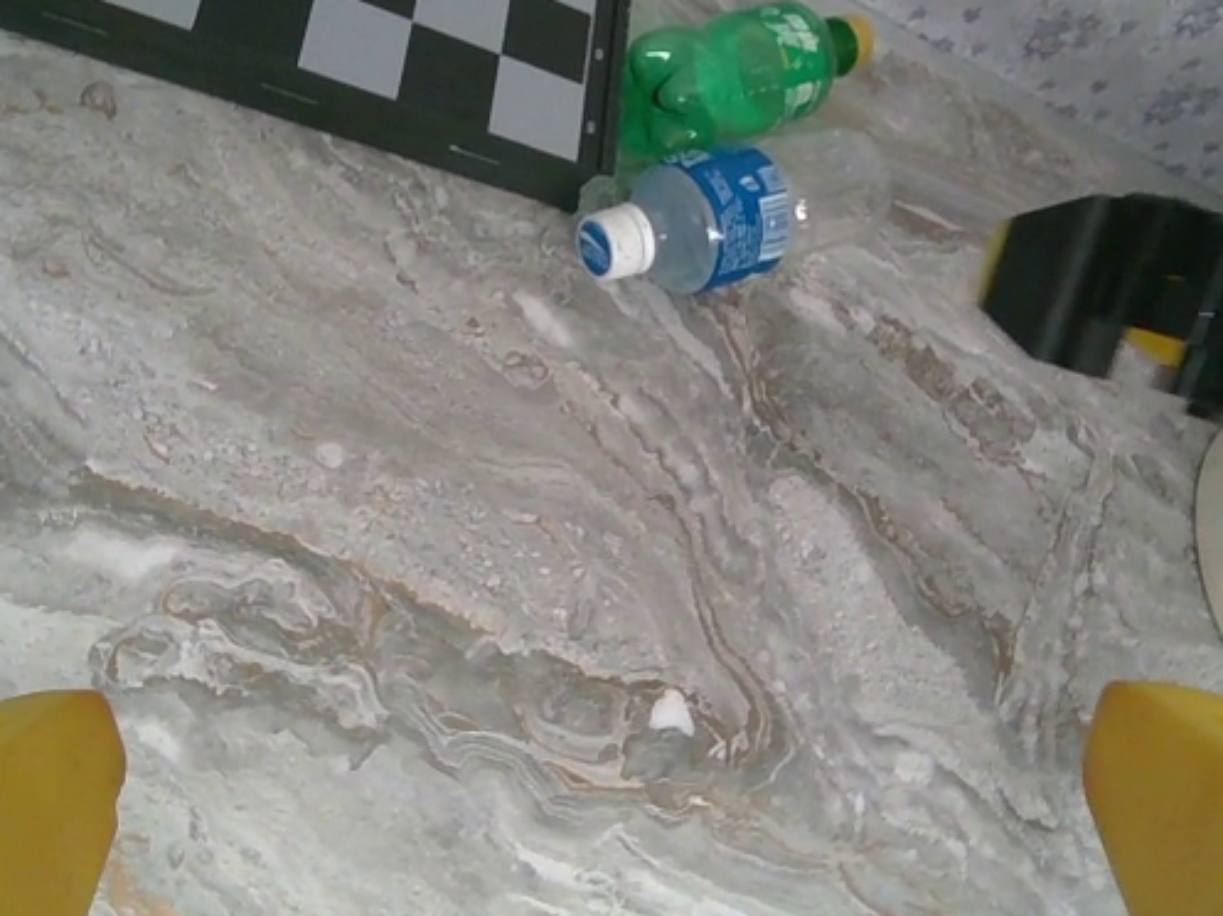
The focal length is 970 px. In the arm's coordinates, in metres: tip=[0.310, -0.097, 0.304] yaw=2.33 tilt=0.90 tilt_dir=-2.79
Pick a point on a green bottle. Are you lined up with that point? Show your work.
Green bottle: pixel (717, 82)
Spot straight below the gripper: (234, 734)
Gap right in the picture: about 0.173 m
Gap up in the picture: about 0.287 m
Picture right, in the arm's axes = (cos(yaw), sin(yaw)) = (cos(2.33), sin(2.33)) = (-0.688, 0.725)
Picture up, in the arm's axes = (-sin(yaw), cos(yaw)) = (-0.725, -0.688)
Move = gap right * picture right + gap up * picture up = 0.173 * (-0.688, 0.725) + 0.287 * (-0.725, -0.688) = (-0.327, -0.072) m
Target = tip + move = (0.310, -0.097) + (-0.327, -0.072) = (-0.017, -0.169) m
Distance to move = sqrt((-0.327)^2 + (-0.072)^2) = 0.335 m
Lined up (within 0.02 m)? 0.335 >= 0.02, so no
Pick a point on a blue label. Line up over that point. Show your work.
Blue label: pixel (739, 180)
Spot straight below the gripper: (234, 734)
Gap right in the picture: about 0.175 m
Gap up in the picture: about 0.230 m
Picture right, in the arm's axes = (cos(yaw), sin(yaw)) = (cos(2.33), sin(2.33)) = (-0.688, 0.725)
Picture up, in the arm's axes = (-sin(yaw), cos(yaw)) = (-0.725, -0.688)
Move = gap right * picture right + gap up * picture up = 0.175 * (-0.688, 0.725) + 0.230 * (-0.725, -0.688) = (-0.287, -0.031) m
Target = tip + move = (0.310, -0.097) + (-0.287, -0.031) = (0.023, -0.128) m
Distance to move = sqrt((-0.287)^2 + (-0.031)^2) = 0.289 m
Lined up to begin with (within 0.02 m)? 0.289 >= 0.02, so no
